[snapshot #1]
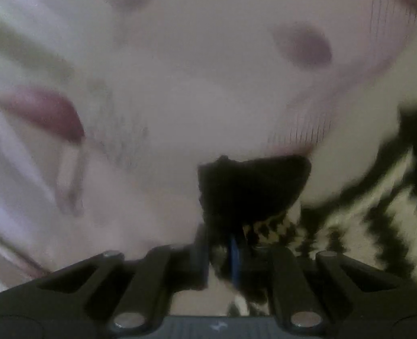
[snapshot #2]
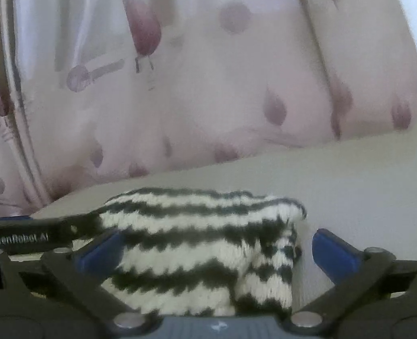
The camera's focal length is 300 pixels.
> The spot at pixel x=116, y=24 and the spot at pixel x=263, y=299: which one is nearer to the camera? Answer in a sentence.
Of the spot at pixel x=116, y=24 and the spot at pixel x=263, y=299, the shallower in depth is the spot at pixel x=263, y=299.
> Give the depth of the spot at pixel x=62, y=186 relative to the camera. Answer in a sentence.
The distance from the camera to the spot at pixel x=62, y=186 is 88 centimetres.
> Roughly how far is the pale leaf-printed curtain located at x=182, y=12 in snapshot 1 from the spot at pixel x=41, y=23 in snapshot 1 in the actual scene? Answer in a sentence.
The vector from the pale leaf-printed curtain located at x=182, y=12 in snapshot 1 to the spot at pixel x=41, y=23 in snapshot 1 has a length of 20 centimetres.
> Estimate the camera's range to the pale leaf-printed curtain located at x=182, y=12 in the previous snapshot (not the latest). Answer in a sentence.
Along the camera's viewing axis, the pale leaf-printed curtain located at x=182, y=12 in the previous snapshot (not the latest) is 33 centimetres out.
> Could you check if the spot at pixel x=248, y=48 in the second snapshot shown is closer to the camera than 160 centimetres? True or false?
True.
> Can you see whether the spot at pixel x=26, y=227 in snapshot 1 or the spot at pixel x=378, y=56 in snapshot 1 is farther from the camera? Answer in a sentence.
Of the spot at pixel x=26, y=227 in snapshot 1 and the spot at pixel x=378, y=56 in snapshot 1, the one sitting further away is the spot at pixel x=26, y=227 in snapshot 1.
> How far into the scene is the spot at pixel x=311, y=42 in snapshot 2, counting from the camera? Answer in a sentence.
The picture puts the spot at pixel x=311, y=42 in snapshot 2 at a depth of 60 centimetres.
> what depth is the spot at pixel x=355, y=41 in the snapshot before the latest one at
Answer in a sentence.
The spot at pixel x=355, y=41 in the snapshot before the latest one lies at roughly 32 centimetres from the camera.
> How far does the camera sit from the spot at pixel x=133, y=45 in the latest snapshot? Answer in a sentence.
The distance from the camera to the spot at pixel x=133, y=45 in the latest snapshot comes out to 69 centimetres.
